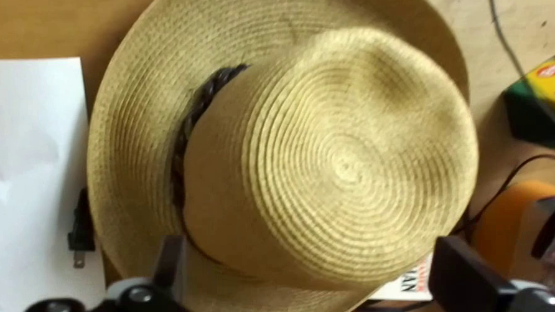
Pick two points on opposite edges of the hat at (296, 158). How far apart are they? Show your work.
True size ≈ 25.0 cm
Edge pixels: (88, 158), (477, 158)
Apparent size = 477 − 88 = 389 px
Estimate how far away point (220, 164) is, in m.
0.253
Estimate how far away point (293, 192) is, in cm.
24.5
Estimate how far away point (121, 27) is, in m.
0.304
